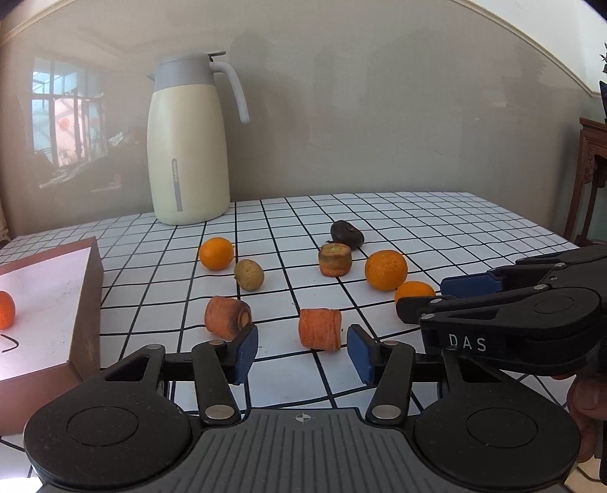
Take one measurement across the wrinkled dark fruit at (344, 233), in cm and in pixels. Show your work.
Physical size ≈ 4.2 cm
Endpoints: (330, 227), (364, 241)
Apparent size = √((364 - 330)² + (241 - 227)²) = 37 px
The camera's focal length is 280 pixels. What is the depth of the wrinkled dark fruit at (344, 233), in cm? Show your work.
Distance = focal length × physical size / apparent size = 280 × 4.2 / 37 = 31.8 cm
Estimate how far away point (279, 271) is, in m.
0.29
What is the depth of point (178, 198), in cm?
38.9
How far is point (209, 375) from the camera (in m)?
0.08
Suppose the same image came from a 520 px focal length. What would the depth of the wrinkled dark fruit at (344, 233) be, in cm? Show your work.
Distance = focal length × physical size / apparent size = 520 × 4.2 / 37 = 59.0 cm
